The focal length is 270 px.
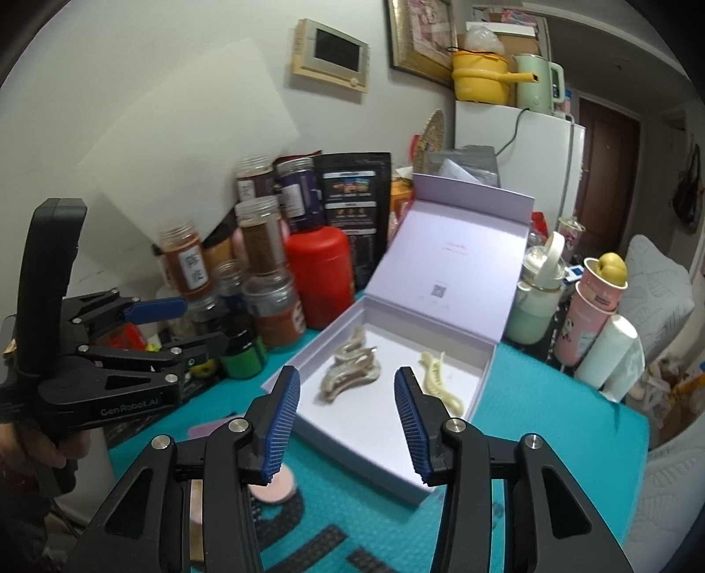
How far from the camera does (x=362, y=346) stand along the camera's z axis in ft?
1.337

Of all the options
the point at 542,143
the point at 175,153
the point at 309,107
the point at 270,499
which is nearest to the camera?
the point at 270,499

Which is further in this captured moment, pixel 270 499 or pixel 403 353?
pixel 403 353

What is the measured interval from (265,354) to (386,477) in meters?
0.251

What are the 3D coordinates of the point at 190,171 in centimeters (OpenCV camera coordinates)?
(-23.6, -19.6, 32.6)

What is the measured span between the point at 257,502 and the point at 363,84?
0.833 meters

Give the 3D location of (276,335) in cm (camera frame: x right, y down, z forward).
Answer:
(-10.7, 5.2, 39.7)

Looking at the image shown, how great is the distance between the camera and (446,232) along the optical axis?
16.82 inches

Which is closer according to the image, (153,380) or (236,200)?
(153,380)

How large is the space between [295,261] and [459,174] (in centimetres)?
41.8

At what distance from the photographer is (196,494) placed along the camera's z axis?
18.9cm

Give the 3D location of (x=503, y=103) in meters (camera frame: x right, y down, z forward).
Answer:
(0.567, -0.714, 0.663)

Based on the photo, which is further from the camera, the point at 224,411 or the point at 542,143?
the point at 542,143

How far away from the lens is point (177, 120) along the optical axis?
0.277m

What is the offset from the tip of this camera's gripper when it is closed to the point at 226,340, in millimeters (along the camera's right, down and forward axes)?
(-89, -8, 54)

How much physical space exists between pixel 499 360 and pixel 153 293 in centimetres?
59.8

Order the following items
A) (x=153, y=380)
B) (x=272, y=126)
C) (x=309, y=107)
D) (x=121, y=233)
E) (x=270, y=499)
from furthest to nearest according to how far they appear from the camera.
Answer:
(x=309, y=107) → (x=272, y=126) → (x=121, y=233) → (x=270, y=499) → (x=153, y=380)

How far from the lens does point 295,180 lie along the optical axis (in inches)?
15.42

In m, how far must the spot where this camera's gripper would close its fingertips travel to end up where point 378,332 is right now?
0.318

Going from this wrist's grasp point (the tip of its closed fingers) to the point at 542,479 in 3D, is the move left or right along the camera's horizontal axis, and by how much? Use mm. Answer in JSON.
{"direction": "right", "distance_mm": 53}

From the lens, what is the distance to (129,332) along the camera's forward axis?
33.8cm

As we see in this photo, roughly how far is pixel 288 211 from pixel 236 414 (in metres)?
0.318

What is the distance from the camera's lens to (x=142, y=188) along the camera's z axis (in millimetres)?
281

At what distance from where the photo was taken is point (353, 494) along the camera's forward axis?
239 millimetres

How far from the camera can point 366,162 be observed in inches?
16.60

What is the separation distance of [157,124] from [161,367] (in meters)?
0.361

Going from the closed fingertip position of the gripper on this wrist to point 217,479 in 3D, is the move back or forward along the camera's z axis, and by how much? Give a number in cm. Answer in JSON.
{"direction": "back", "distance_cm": 7.6}
